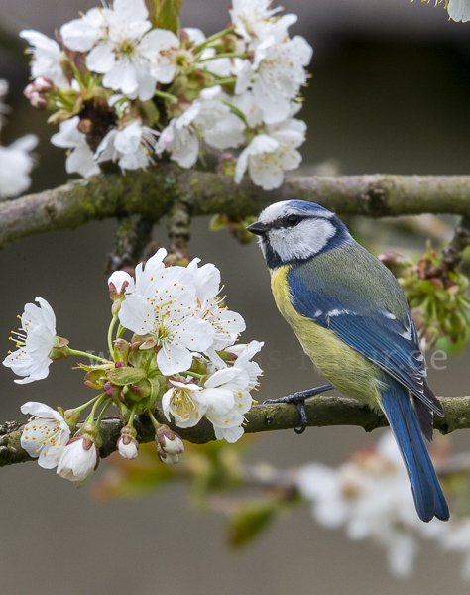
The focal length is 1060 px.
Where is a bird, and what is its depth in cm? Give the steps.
Position in the image: (354, 331)
Edge pixels: (283, 200), (446, 519)
Size in the image = sqrt((446 - 283)^2 + (519 - 200)^2) = 358 px
Actual size: about 10.8 cm
Depth = focal length * actual size / size in the image = 1060 * 10.8 / 358 = 32.0 cm
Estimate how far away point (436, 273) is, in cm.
31.7
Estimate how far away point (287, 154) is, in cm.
31.9
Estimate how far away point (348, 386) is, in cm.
31.0
